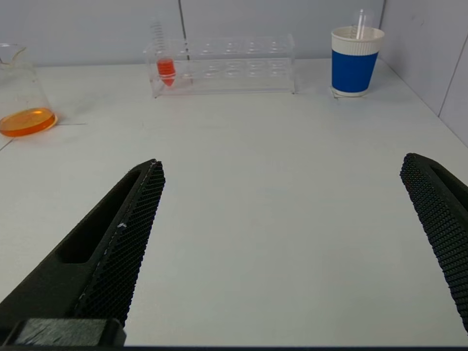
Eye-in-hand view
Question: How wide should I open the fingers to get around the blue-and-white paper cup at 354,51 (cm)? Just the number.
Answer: 6

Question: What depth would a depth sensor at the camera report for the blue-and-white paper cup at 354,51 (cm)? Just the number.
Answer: 45

